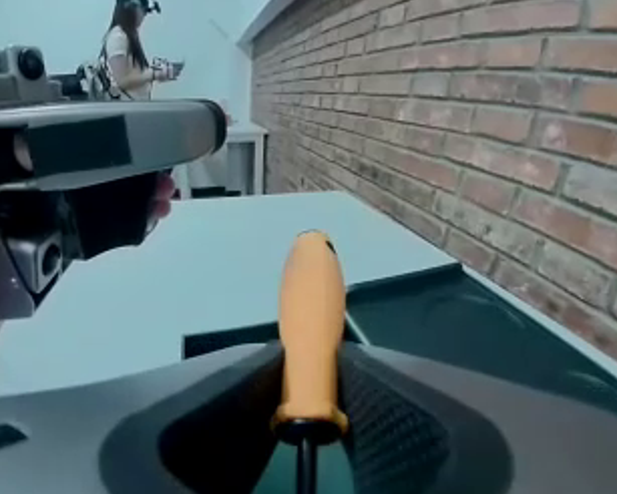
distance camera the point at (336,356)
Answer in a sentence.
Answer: In camera coordinates, the point at (336,356) has a depth of 11.2 centimeters.
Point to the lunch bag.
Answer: I'd need a view that shows the lunch bag, and this one doesn't.
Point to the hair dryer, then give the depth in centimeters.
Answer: I can't tell, because I don't see any hair dryer.
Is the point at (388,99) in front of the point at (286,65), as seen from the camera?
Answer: yes
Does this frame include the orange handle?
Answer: yes
